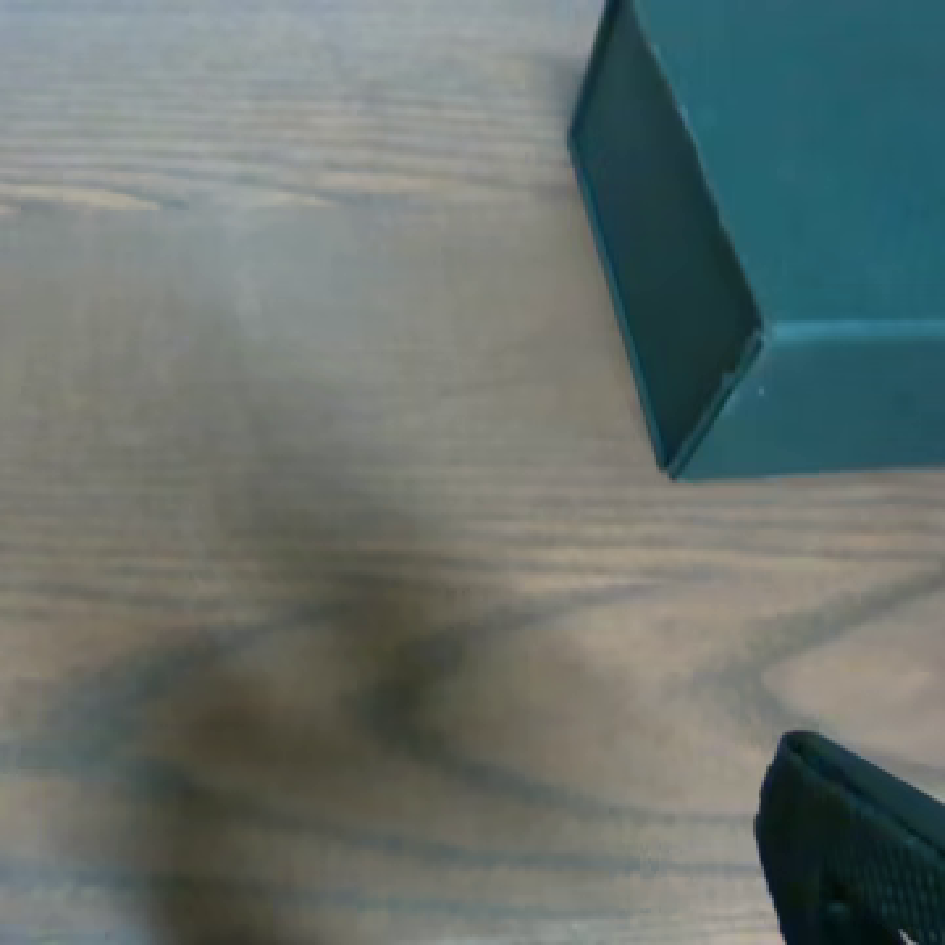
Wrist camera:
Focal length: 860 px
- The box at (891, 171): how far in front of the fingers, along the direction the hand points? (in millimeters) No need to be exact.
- approx. 209 mm
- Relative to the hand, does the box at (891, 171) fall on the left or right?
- right
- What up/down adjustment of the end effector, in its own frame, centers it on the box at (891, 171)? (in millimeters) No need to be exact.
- 41 mm up
